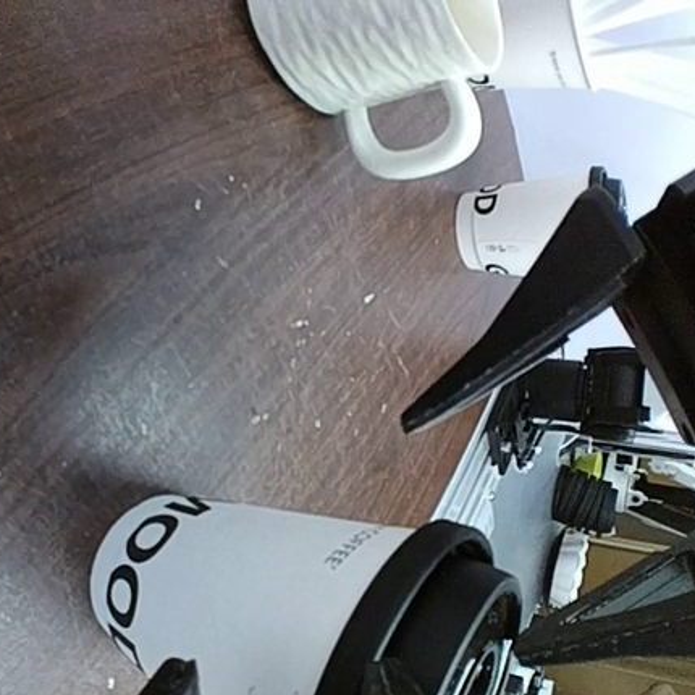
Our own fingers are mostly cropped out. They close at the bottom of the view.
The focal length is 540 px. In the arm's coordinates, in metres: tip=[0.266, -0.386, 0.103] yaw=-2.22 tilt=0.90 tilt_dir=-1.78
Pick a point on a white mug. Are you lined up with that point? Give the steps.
White mug: at (351, 57)
Going straight down, the gripper lands at: (47, 553)
Offset right in the image ≈ 0.103 m
Offset up in the image ≈ 0.185 m
Image right, in the arm's axes = (cos(yaw), sin(yaw)) = (cos(-2.22), sin(-2.22)) = (-0.605, -0.797)
Image up, in the arm's axes = (-sin(yaw), cos(yaw)) = (0.797, -0.605)
Move = offset right * image right + offset up * image up = 0.103 * (-0.605, -0.797) + 0.185 * (0.797, -0.605) = (0.085, -0.194) m
Target = tip + move = (0.266, -0.386) + (0.085, -0.194) = (0.351, -0.580) m
Distance to move = sqrt(0.085^2 + (-0.194)^2) = 0.212 m
Lined up (within 0.02 m)? 0.212 >= 0.02, so no
